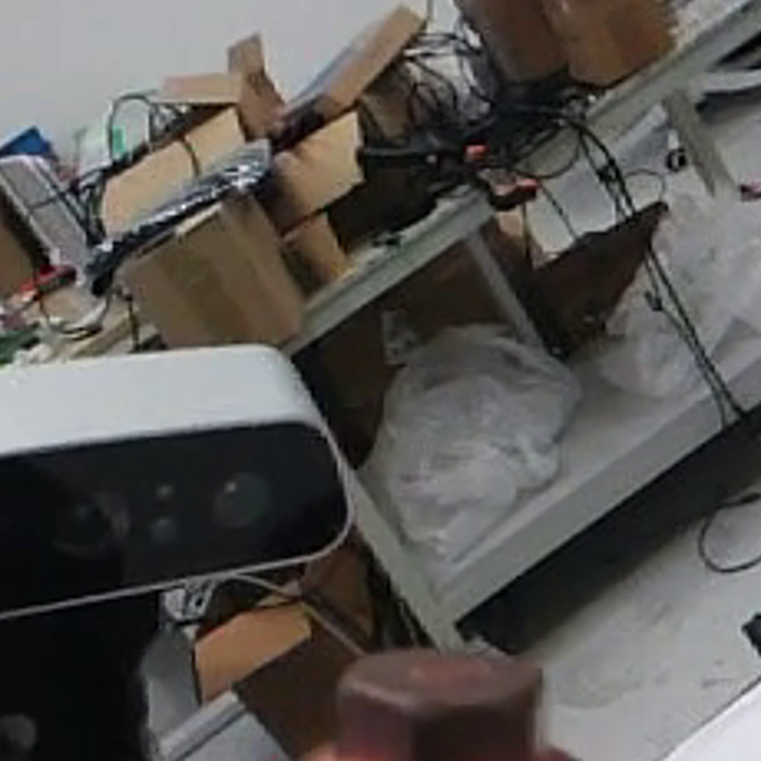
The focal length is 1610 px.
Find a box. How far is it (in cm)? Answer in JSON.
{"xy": [216, 282], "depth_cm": 220.5}
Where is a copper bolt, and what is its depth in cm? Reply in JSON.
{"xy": [445, 756], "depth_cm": 10.3}
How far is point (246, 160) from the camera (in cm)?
240.4
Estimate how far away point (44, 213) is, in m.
3.454
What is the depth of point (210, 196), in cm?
227.0
